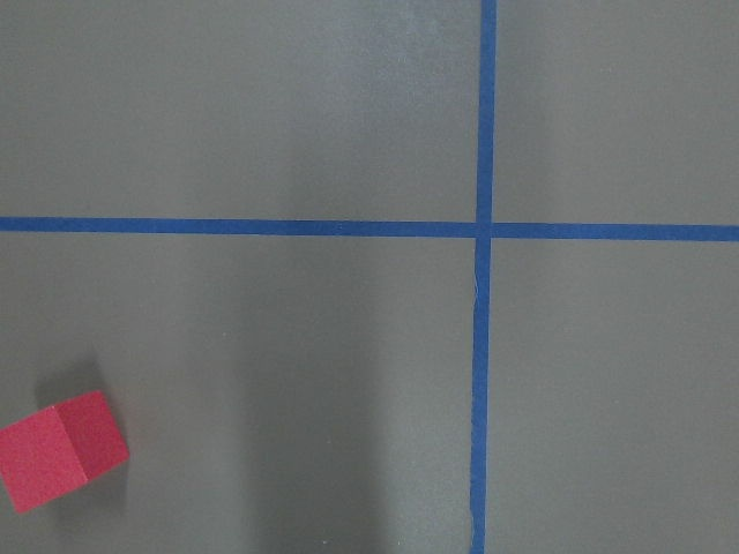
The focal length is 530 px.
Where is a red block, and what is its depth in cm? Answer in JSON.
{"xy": [58, 449], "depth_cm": 31.4}
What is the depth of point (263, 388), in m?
0.357
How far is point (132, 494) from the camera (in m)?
0.363
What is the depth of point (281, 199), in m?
0.357
